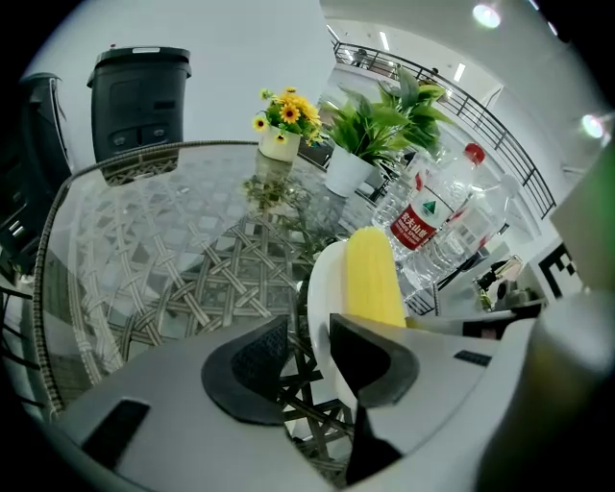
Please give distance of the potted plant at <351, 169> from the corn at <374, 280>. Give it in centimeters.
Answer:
around 24.5 cm
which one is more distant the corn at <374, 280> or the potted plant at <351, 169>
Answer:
the potted plant
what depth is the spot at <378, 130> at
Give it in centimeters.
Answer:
around 21.5 cm
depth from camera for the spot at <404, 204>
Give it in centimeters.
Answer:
around 23.3 cm
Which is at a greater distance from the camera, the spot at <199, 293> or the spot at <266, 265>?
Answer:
the spot at <266, 265>
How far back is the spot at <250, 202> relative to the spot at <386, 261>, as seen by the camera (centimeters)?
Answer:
around 6.6 cm
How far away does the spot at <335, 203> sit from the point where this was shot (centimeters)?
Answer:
around 31.3 cm
